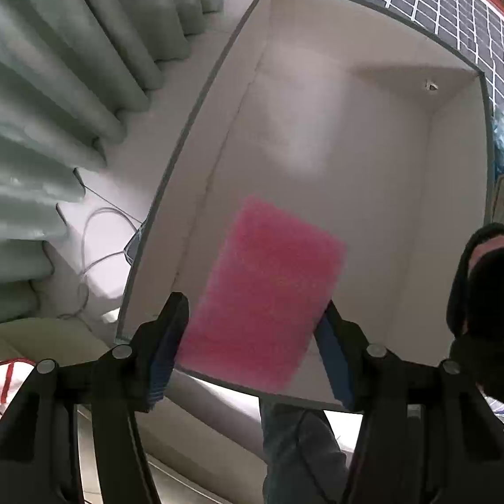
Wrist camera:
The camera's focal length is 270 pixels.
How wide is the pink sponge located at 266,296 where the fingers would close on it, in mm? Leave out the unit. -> 43
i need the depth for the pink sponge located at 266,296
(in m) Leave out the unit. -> 0.09
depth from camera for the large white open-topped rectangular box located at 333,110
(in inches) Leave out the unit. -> 9
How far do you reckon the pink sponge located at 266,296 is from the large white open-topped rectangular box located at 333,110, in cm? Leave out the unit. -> 21
